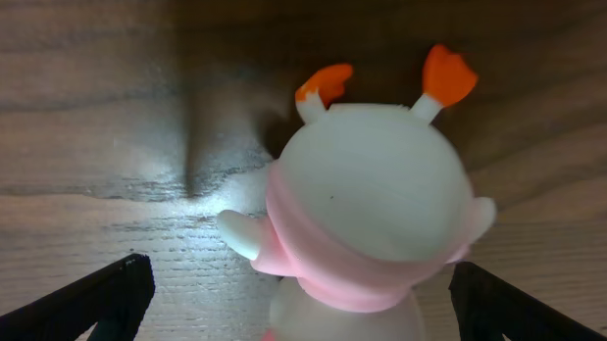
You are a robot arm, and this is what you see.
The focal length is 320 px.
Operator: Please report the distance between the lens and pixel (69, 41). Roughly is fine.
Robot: 91 mm.
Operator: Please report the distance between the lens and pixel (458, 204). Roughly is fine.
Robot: 81 mm.
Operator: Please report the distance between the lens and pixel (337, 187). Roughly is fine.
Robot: 80 mm.
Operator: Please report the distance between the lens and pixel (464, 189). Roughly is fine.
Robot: 83 mm.
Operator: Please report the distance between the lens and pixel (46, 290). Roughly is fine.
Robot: 134 mm.
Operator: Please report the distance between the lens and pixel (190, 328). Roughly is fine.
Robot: 147 mm.
